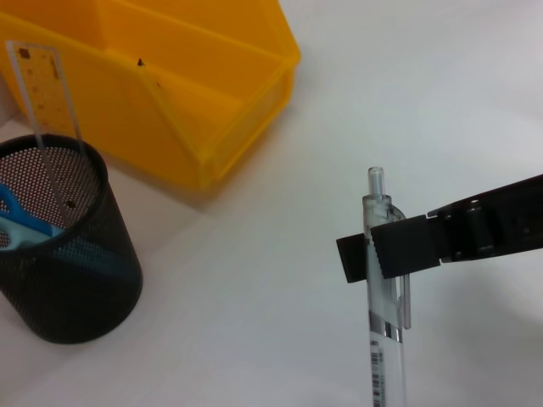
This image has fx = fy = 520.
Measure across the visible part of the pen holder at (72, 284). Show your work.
True size ≈ 12.3 cm
Edge pixels: (71, 138), (71, 342)
Size in pixels = 342 - 138 = 204 px
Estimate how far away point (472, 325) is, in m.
0.326
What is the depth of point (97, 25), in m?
0.480
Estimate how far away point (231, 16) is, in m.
0.402
